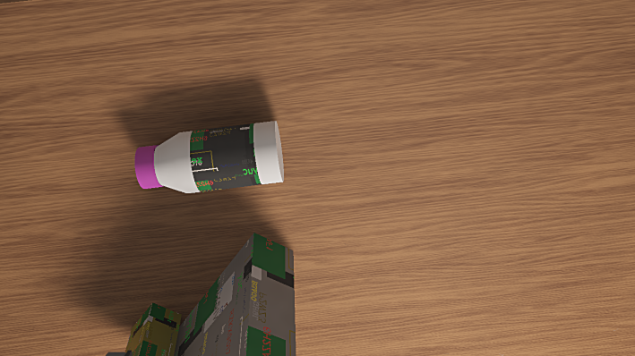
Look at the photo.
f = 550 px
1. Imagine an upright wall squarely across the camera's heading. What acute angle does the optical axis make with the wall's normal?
54 deg
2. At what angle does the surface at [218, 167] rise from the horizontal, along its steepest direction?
16 deg
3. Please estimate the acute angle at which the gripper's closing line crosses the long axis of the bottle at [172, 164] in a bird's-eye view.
8 deg
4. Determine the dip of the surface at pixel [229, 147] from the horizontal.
51 deg
